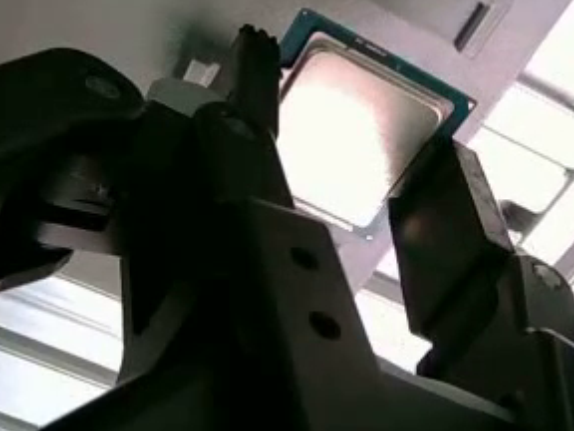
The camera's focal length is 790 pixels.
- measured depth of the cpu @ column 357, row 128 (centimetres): 15.4
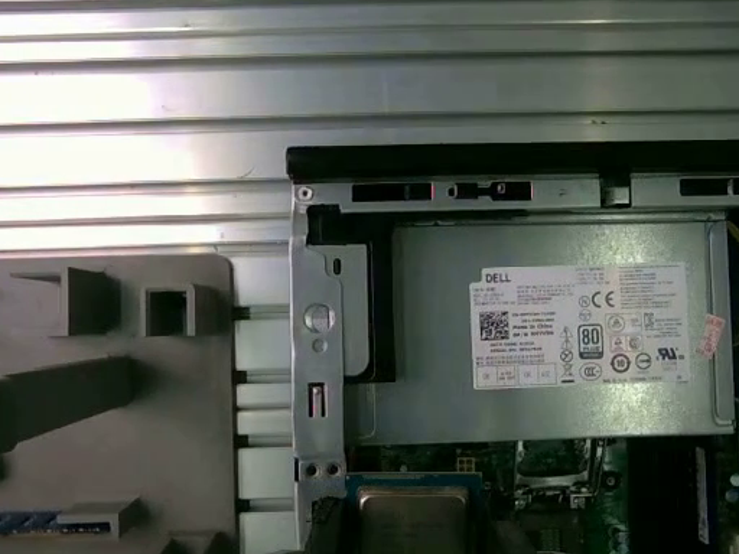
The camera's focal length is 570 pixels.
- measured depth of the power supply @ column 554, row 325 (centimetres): 19.9
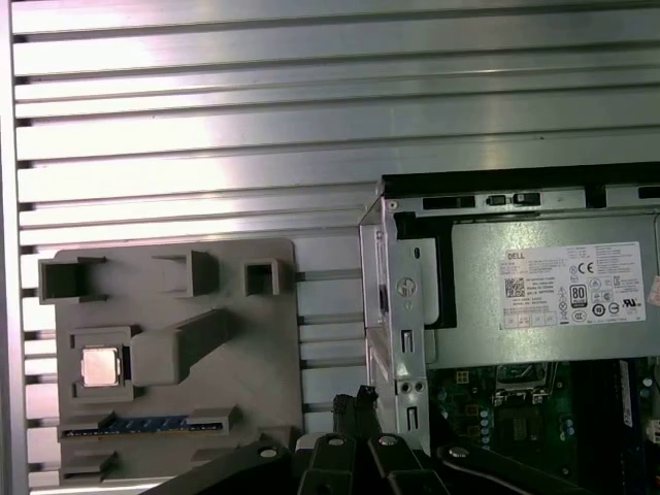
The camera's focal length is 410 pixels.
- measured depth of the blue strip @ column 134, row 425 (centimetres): 35.0
